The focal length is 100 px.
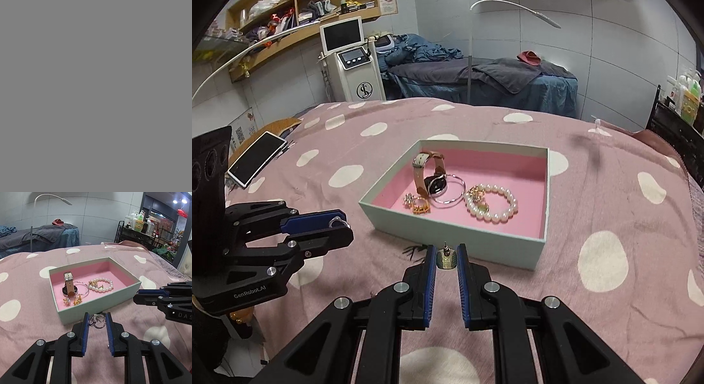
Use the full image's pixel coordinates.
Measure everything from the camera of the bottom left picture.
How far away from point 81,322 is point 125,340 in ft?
0.158

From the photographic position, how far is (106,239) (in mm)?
1333

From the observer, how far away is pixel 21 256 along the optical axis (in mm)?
375

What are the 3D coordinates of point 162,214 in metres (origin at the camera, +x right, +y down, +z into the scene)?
(3.000, -3.351, 2.901)

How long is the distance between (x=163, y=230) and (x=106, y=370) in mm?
5281

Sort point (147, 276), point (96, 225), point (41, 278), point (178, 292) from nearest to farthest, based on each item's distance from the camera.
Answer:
point (178, 292), point (41, 278), point (147, 276), point (96, 225)

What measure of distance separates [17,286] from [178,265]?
210.8cm

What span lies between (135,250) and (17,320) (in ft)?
1.973

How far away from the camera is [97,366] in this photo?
125 mm

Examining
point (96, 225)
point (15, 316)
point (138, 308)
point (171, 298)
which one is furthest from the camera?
point (96, 225)

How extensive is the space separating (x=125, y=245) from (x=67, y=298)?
0.532 m

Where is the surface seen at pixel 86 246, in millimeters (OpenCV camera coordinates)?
(-53, -223, 516)

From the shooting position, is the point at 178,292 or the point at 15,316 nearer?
the point at 178,292

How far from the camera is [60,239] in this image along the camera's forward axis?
79.4 cm

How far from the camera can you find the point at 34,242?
69.6 centimetres

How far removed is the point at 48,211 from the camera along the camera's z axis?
1.083 meters

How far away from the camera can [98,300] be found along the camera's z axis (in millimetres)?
187

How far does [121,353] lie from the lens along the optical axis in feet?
0.212

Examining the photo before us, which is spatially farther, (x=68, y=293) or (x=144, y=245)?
(x=144, y=245)

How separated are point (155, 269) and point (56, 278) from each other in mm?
402

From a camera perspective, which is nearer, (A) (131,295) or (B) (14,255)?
(A) (131,295)

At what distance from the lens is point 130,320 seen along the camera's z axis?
202 millimetres

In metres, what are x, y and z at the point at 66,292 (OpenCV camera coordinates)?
(-0.074, 0.010, 0.248)
